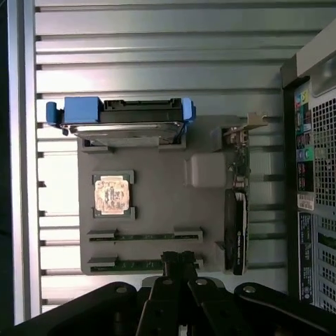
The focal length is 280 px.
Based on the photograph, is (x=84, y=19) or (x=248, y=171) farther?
(x=84, y=19)

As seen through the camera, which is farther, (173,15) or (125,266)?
(173,15)

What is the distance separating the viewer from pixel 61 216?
14.48 inches

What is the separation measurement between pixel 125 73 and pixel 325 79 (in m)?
0.242

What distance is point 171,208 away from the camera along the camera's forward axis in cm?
36.3

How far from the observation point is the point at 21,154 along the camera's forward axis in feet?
1.208

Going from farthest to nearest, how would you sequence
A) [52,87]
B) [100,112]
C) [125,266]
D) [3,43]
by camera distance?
[3,43]
[52,87]
[125,266]
[100,112]

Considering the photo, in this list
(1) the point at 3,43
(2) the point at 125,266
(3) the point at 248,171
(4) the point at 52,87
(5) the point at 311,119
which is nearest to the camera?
(3) the point at 248,171

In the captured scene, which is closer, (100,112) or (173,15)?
(100,112)

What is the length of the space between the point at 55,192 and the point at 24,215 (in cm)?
5.4

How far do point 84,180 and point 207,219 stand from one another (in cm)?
17.0

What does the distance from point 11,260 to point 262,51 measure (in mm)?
1267

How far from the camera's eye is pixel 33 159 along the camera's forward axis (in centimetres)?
36.8

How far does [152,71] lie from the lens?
0.376 m

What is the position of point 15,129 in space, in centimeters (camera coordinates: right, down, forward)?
(-20.7, -5.3, 36.8)

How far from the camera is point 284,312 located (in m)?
0.086

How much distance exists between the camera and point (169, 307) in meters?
0.085

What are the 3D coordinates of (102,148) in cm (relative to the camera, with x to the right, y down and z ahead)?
(-7.8, -2.3, 32.6)

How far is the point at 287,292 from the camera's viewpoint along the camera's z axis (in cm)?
36.9

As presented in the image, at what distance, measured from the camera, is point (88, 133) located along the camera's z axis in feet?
0.783

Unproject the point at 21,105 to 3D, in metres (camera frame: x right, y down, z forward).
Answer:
(-0.199, -0.085, 0.371)

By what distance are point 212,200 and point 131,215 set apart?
10.8 cm

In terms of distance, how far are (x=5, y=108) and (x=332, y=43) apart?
127.0cm
